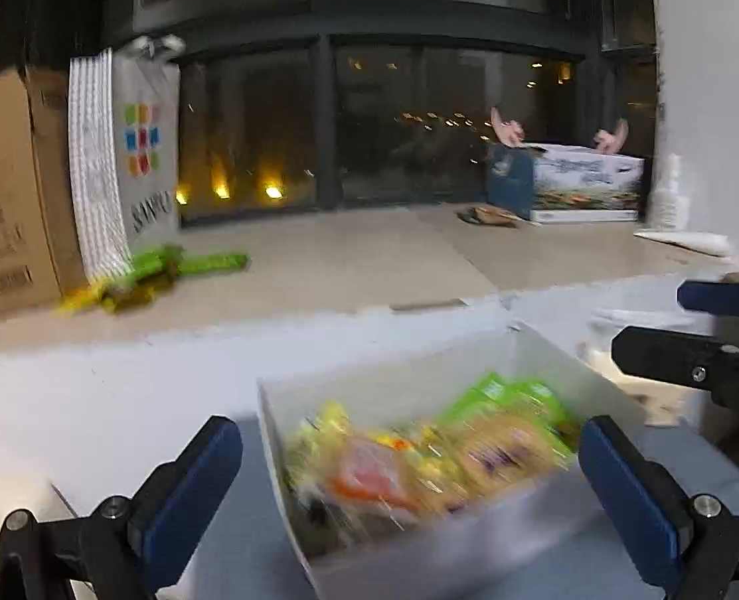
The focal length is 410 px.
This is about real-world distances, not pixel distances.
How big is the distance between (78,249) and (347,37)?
27.96 inches

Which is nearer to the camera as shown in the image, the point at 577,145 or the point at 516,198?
the point at 516,198

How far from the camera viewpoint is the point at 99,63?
0.483m

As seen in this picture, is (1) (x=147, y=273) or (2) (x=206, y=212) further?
(2) (x=206, y=212)

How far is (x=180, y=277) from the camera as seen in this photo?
589 mm

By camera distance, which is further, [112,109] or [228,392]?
[112,109]

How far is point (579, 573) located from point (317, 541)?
0.221m

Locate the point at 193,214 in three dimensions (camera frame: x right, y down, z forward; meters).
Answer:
(-0.436, -0.207, 0.925)

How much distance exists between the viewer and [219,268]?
0.602 m

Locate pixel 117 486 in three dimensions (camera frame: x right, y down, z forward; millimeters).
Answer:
(-411, 293, 511)

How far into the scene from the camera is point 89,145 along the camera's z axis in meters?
0.537

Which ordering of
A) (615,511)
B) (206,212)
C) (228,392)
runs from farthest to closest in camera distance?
(206,212)
(228,392)
(615,511)

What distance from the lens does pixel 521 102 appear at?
0.914 m

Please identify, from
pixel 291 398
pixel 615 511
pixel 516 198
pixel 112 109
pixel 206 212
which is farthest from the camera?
pixel 206 212

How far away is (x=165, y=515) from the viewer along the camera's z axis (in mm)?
71

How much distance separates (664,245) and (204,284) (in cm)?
82.4

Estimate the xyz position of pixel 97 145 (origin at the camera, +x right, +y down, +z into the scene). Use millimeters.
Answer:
(-468, -256, 542)

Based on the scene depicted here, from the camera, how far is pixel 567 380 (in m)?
0.364

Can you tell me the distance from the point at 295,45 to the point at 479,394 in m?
0.843

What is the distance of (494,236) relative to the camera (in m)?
0.707

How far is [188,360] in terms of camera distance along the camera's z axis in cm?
44.7

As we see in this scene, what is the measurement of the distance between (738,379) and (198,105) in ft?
3.363

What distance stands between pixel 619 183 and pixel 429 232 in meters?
0.464
